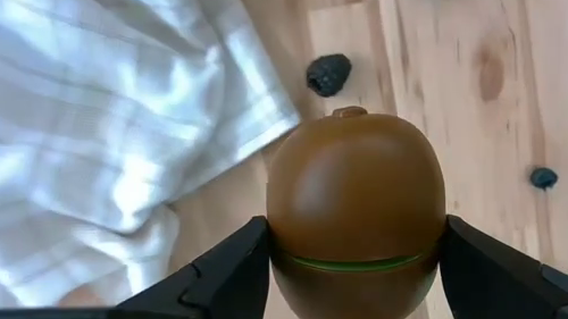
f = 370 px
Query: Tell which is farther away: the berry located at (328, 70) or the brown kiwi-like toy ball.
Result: berry
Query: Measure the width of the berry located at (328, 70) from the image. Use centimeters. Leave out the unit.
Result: 2.1
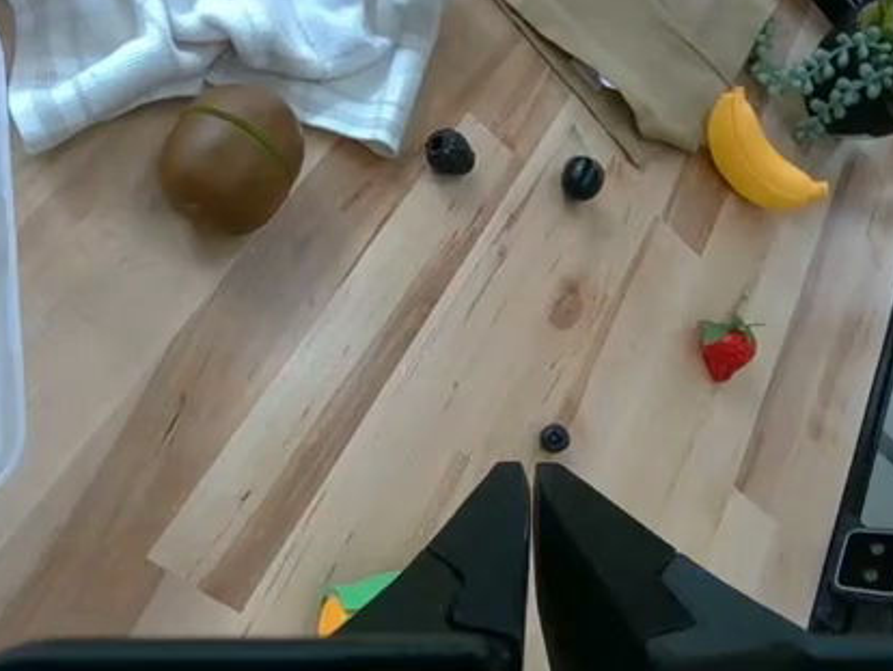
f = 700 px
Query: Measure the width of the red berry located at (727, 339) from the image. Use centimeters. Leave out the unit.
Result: 3.3
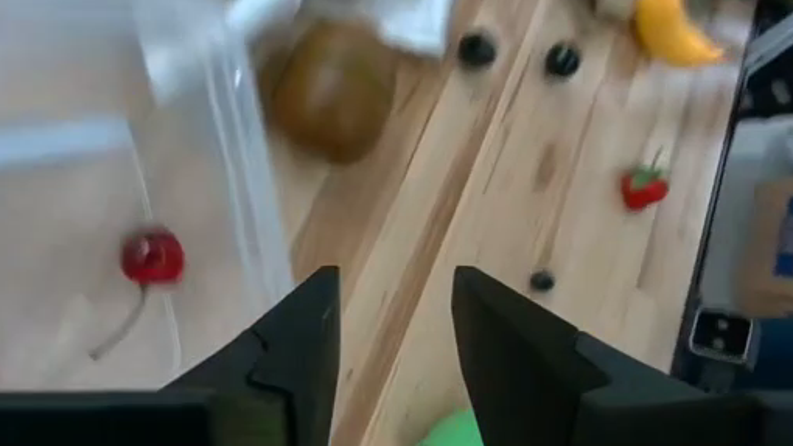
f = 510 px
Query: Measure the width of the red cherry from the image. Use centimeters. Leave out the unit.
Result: 2.4
